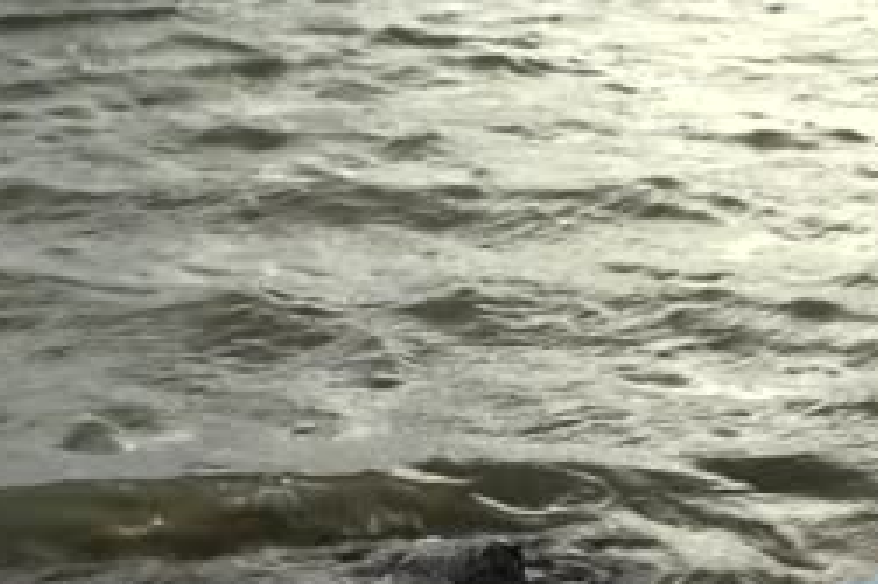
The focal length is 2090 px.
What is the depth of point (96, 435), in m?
9.438
